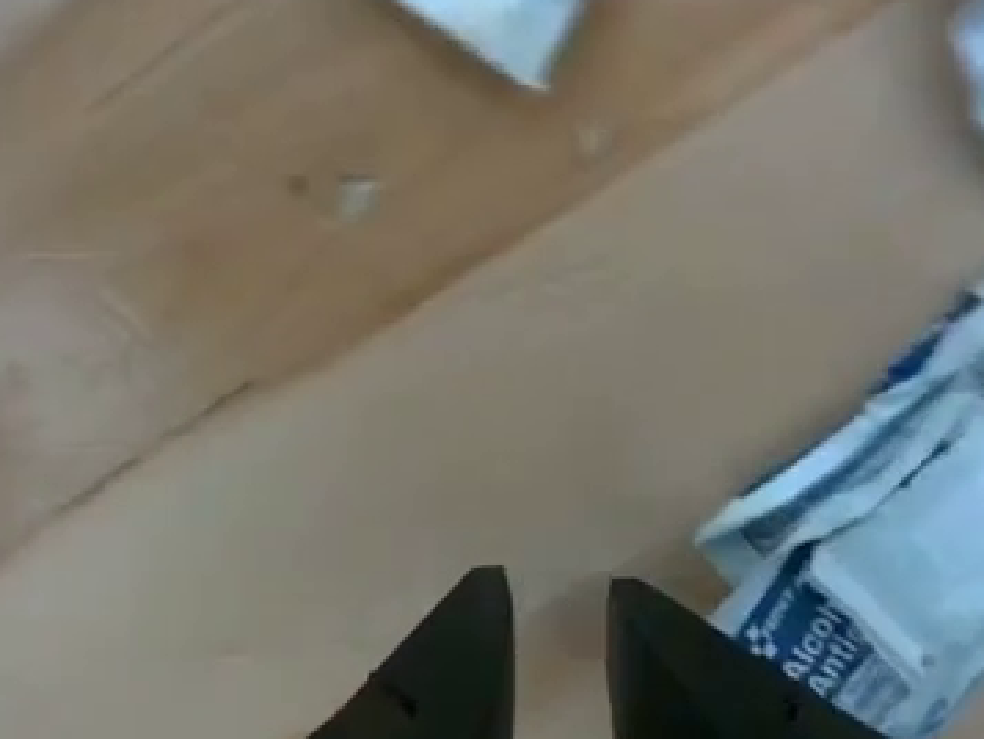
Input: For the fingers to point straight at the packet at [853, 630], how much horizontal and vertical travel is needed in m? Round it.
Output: 0.04 right, 0.01 down
